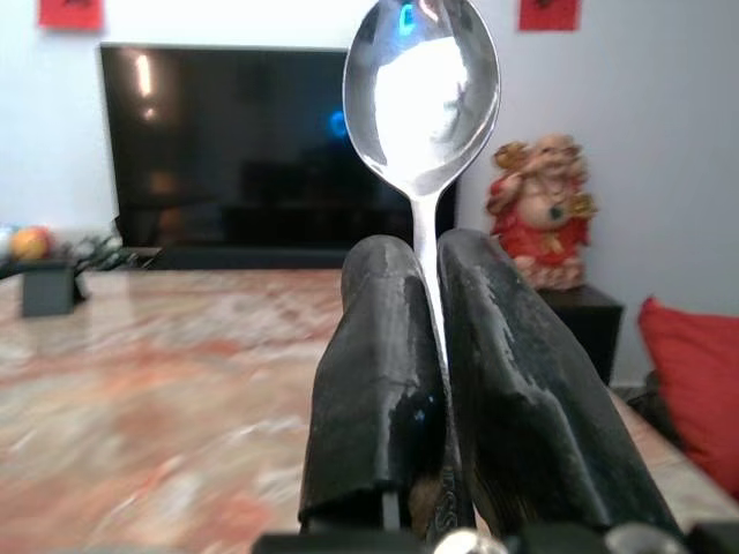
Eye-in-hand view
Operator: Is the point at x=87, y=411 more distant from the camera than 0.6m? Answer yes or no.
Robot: No.
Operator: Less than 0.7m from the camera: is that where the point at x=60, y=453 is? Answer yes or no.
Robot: Yes.
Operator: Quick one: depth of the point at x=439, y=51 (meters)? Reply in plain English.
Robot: The point at x=439, y=51 sits 0.110m from the camera.
